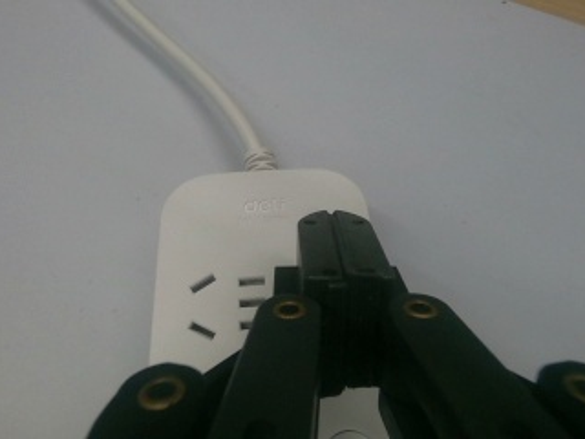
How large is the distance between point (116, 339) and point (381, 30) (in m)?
0.203

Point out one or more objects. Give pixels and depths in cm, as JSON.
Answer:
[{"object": "strip", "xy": [207, 247], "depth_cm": 12.0}]

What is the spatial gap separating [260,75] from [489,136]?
0.114 metres

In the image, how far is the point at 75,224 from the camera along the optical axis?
0.156 meters

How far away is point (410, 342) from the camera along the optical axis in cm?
6.2

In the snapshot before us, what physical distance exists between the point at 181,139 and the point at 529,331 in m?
0.159

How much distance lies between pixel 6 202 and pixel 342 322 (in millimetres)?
153

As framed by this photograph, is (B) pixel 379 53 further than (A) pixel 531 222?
Yes

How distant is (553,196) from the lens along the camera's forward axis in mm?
174

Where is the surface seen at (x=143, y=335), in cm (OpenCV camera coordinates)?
(-5.2, 4.0, 13.7)

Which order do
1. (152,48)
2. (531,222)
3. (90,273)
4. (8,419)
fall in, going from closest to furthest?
(8,419) → (90,273) → (531,222) → (152,48)

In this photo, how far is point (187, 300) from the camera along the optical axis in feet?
0.368

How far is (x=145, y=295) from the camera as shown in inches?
5.65

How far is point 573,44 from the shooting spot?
8.88 inches

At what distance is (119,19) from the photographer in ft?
0.706

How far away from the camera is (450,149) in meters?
0.183

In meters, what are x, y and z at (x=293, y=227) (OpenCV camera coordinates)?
(0.000, 0.003, 0.124)

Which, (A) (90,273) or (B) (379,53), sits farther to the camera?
(B) (379,53)
